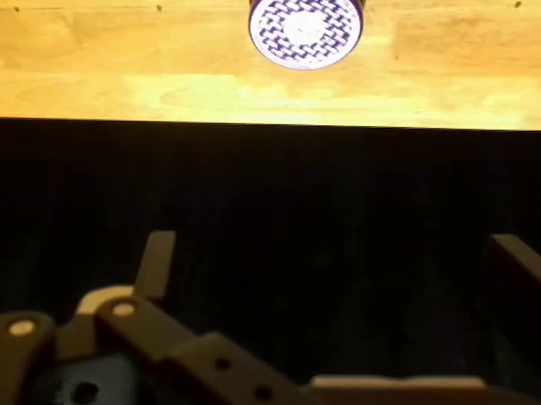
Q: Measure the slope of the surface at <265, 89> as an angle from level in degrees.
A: about 0 degrees
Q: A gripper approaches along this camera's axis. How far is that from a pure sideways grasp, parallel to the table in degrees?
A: about 32 degrees
